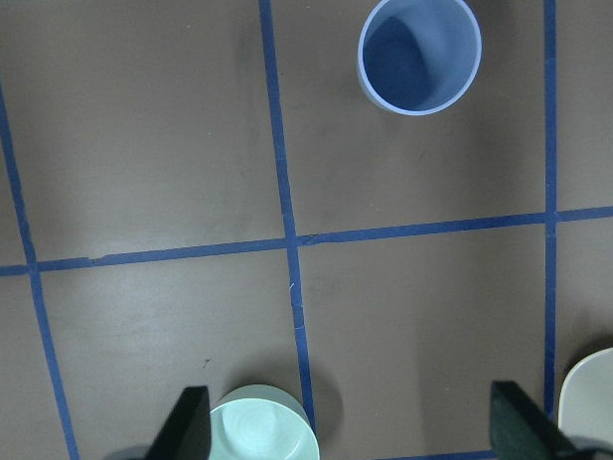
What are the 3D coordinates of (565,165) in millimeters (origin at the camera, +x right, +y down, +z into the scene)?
(230, -57, 405)

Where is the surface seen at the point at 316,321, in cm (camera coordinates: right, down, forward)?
(1.0, 8.7, 44.1)

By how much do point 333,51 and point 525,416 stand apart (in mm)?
339

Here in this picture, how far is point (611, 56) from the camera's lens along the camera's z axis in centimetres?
38.6

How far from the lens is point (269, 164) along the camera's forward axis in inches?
16.23

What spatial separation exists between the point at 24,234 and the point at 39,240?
1.5 cm

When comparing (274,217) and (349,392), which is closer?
(274,217)

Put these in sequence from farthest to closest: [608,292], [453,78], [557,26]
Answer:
[608,292], [557,26], [453,78]

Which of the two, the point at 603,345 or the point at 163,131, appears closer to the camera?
the point at 163,131

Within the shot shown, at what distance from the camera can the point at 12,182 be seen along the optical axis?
42.2 centimetres

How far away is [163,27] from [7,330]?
0.324 meters

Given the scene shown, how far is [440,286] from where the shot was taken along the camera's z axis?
0.431 m

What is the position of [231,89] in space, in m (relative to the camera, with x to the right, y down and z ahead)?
(-0.064, -0.121, 0.400)

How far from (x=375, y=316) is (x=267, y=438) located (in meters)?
0.167

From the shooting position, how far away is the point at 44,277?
1.442 ft

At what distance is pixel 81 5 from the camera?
0.390m

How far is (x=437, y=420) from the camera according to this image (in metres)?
0.459

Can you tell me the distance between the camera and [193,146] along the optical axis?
41.1cm

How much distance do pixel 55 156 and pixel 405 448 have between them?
1.434ft

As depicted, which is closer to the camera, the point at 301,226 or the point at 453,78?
the point at 453,78

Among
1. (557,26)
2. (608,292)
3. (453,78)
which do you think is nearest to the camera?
(453,78)

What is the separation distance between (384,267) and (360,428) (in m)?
0.169

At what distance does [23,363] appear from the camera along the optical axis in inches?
18.04
